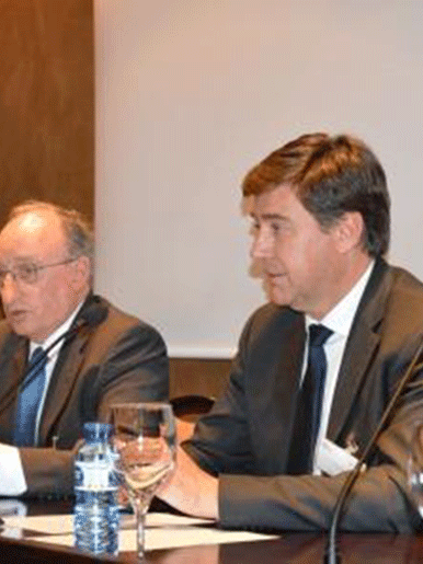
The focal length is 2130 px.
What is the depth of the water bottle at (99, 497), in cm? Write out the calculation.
Edge pixels: (96, 422), (95, 554)
Real size ≈ 20.2 cm
Size in the image = √((96 − 95)² + (554 − 422)²) = 132 px
Distance = focal length × real size ÷ size in the image = 2130 × 20.2 ÷ 132 = 326.0 cm
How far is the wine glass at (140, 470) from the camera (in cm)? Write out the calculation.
Edge pixels: (127, 403), (141, 558)
Real size ≈ 23.1 cm
Size in the image = √((141 − 127)² + (558 − 403)²) = 156 px
Distance = focal length × real size ÷ size in the image = 2130 × 23.1 ÷ 156 = 315.4 cm
